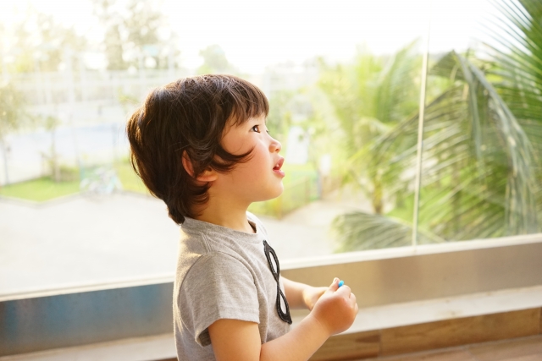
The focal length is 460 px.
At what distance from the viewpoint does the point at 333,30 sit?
1753mm

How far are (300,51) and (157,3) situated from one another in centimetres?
57

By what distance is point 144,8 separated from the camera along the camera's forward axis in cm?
124

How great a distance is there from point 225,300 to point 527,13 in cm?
132

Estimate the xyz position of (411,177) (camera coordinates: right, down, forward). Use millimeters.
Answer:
(574, -10, 1900)

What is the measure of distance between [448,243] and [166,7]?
1109 mm

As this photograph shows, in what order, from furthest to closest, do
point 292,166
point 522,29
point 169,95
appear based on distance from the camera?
point 292,166
point 522,29
point 169,95

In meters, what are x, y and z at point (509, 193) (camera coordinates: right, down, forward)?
(0.78, 0.04, 1.52)

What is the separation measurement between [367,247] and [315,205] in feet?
1.33

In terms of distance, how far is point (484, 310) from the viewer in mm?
1338

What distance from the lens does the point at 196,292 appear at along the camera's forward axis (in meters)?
0.77

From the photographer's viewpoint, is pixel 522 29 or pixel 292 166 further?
pixel 292 166

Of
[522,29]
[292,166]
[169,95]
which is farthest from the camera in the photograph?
[292,166]

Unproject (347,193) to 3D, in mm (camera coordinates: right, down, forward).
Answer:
(364, 60, 2203)

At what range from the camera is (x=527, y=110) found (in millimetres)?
1506

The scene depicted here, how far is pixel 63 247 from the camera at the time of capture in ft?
4.13

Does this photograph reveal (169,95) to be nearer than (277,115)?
Yes

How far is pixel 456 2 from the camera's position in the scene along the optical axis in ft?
4.55

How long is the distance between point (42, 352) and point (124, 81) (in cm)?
72

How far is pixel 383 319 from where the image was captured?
130 cm

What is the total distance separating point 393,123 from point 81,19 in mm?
1685

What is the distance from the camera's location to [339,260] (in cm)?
135
